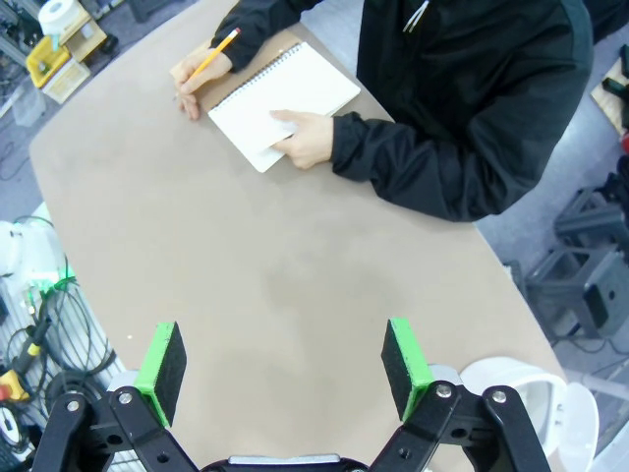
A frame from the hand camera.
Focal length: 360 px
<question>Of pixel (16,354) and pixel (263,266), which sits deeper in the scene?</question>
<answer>pixel (16,354)</answer>
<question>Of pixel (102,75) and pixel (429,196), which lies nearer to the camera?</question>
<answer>pixel (429,196)</answer>
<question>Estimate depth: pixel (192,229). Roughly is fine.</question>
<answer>0.54 metres</answer>
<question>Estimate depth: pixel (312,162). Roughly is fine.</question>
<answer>0.50 metres</answer>
